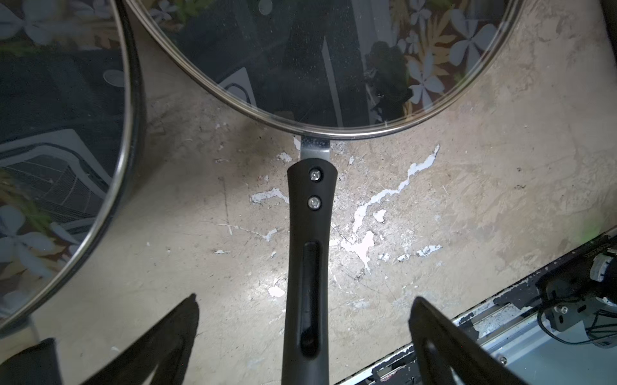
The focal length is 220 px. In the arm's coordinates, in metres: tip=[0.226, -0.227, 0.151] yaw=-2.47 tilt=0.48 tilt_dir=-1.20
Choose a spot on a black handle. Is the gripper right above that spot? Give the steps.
Black handle: at (309, 249)
Spot straight below the gripper: (296, 274)
Gap right in the image ~ 0.008 m
Gap up in the image ~ 0.014 m
Image right, in the arm's axes = (cos(yaw), sin(yaw)) = (cos(-2.47), sin(-2.47)) = (-0.783, -0.622)
Image up, in the arm's axes = (-sin(yaw), cos(yaw)) = (0.622, -0.783)
Move = gap right * image right + gap up * image up = 0.008 * (-0.783, -0.622) + 0.014 * (0.622, -0.783) = (0.002, -0.016) m
Target = tip + move = (0.226, -0.227) + (0.002, -0.016) = (0.228, -0.243) m
Distance to move = sqrt(0.002**2 + (-0.016)**2) = 0.016 m
Lined up (within 0.02 m)? 0.016 < 0.02, so yes
